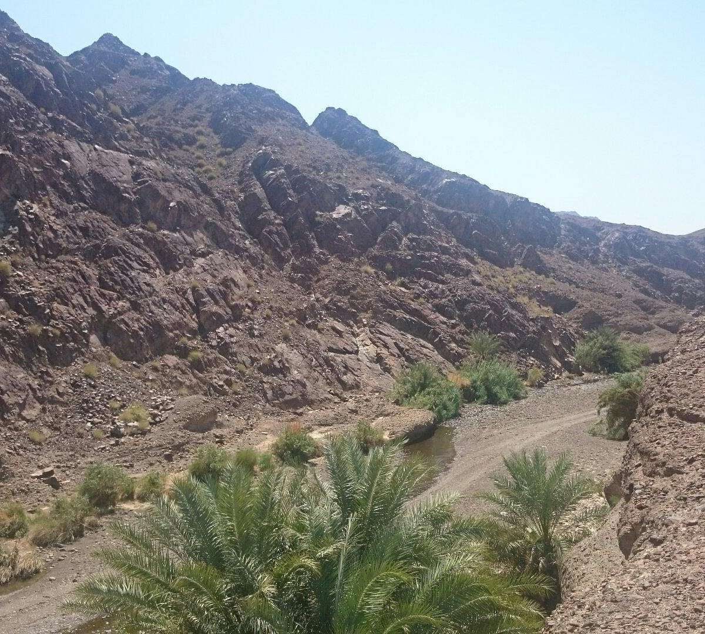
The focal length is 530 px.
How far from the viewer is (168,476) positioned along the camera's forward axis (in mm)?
15086

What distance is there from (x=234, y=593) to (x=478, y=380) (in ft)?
85.2

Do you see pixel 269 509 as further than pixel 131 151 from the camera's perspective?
No

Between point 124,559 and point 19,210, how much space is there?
20.9 metres

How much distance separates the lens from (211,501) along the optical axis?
6.28m

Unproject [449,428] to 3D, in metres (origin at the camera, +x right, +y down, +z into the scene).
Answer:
(4.45, 5.12, 24.19)

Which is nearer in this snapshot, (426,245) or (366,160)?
(426,245)

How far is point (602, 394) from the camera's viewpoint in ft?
65.6

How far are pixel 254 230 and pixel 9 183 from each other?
16.0 metres

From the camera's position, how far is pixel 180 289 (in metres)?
25.4

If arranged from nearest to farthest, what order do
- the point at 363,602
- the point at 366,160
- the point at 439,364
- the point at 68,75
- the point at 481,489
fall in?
the point at 363,602
the point at 481,489
the point at 439,364
the point at 68,75
the point at 366,160

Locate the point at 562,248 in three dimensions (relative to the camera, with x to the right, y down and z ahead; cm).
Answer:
(2375, -780, 5972)

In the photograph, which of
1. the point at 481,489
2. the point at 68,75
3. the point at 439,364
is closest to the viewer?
the point at 481,489

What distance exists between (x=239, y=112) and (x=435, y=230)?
2549 centimetres

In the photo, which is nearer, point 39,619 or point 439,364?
point 39,619

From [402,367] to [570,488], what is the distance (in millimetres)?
20784

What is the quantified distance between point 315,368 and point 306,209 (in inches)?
702

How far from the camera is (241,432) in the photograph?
1956cm

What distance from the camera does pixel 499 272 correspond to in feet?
157

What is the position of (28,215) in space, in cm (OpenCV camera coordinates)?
(-1341, -422, 2186)

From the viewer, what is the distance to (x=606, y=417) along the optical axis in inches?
812

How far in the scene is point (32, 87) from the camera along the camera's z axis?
30.3 metres

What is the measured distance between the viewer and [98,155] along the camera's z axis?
29062 millimetres
